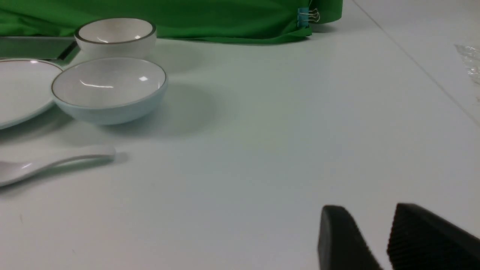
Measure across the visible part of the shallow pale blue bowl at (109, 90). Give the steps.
Real span ≈ 12.4 cm
Opposite edges: (52, 94), (166, 87)
Span in the image = √((166 − 52)² + (94 − 87)²) = 114 px
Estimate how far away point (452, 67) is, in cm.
57.5
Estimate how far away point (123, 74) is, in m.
0.48
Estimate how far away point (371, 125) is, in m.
0.42
